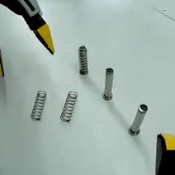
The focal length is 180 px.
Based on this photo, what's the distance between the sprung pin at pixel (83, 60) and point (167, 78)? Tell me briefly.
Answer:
Approximately 0.167 metres.
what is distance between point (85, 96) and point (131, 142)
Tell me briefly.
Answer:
Around 0.111 metres.
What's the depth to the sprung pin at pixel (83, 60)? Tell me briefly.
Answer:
Approximately 0.308 metres.
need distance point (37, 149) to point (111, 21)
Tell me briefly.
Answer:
Close to 0.398 metres.
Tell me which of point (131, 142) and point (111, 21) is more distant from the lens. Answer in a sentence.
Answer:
That's point (111, 21).
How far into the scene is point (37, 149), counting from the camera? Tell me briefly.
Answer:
About 0.229 metres.
